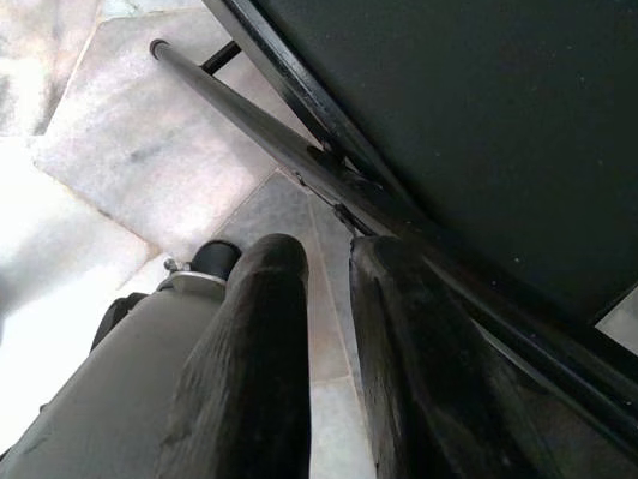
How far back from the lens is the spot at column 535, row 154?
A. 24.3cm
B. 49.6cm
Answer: A
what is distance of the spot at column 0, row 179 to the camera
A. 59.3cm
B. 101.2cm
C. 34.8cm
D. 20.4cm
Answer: A
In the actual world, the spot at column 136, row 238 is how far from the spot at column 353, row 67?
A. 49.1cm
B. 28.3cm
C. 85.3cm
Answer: A
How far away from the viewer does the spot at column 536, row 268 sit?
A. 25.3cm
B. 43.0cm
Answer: A
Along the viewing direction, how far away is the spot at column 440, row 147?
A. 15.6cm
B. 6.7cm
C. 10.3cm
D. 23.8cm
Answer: D
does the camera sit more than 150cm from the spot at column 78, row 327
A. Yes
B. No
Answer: B
